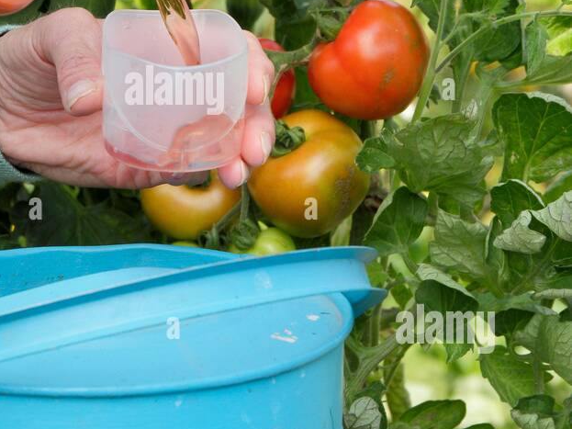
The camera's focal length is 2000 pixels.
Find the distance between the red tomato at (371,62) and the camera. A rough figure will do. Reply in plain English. It's about 93 centimeters away.
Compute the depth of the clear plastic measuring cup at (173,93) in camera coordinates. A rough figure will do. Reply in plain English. Around 84 centimeters.
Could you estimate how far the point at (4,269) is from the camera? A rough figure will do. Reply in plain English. That's 88 centimeters.
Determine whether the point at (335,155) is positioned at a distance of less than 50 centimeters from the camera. no
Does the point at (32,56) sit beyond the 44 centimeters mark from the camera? yes
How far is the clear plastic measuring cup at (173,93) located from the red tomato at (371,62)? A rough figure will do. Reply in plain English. Around 13 centimeters.
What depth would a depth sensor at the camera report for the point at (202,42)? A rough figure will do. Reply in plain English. I'd say 90 centimeters.
